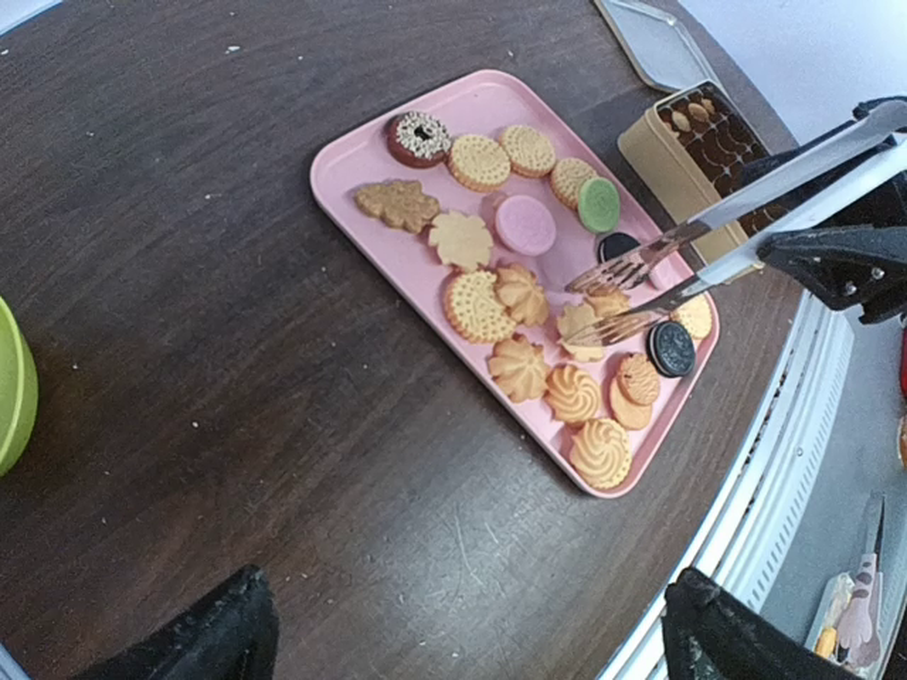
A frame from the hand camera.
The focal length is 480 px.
[request] As pictured, are the gripper fingers to the right or the left of the black cookie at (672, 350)?
[reply] left
[request] Is the pink sandwich disc to the left of the parallel jaws?
[reply] no
[request] What horizontal direction, left or right, takes the black cookie to the pink tray at (483, 102) in this picture?
[reply] left
